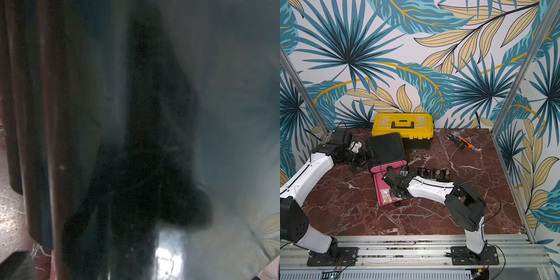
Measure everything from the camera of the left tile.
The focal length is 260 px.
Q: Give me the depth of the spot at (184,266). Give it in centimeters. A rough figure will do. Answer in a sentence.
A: In camera coordinates, the spot at (184,266) has a depth of 9 centimeters.
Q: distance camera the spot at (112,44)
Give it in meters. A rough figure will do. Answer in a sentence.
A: The spot at (112,44) has a depth from the camera of 0.07 meters.
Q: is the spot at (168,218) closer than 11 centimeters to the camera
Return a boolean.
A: true
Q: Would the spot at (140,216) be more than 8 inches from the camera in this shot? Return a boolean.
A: false
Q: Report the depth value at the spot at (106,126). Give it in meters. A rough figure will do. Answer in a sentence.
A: The camera is separated from the spot at (106,126) by 0.08 meters.
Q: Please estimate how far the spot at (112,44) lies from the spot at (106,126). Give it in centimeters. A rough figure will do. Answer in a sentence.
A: The distance separating the spot at (112,44) and the spot at (106,126) is roughly 2 centimeters.
